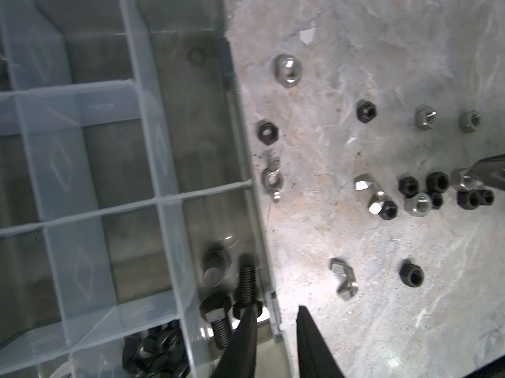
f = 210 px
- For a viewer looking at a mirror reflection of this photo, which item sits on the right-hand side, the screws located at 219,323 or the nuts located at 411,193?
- The screws
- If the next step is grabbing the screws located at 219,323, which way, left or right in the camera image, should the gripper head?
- Left
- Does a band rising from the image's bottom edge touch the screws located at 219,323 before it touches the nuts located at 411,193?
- Yes
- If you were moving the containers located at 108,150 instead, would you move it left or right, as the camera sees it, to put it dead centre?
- Right
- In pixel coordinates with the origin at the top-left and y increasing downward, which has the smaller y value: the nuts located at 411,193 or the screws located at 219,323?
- The nuts
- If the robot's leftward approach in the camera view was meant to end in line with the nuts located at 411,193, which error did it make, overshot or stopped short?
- Overshot
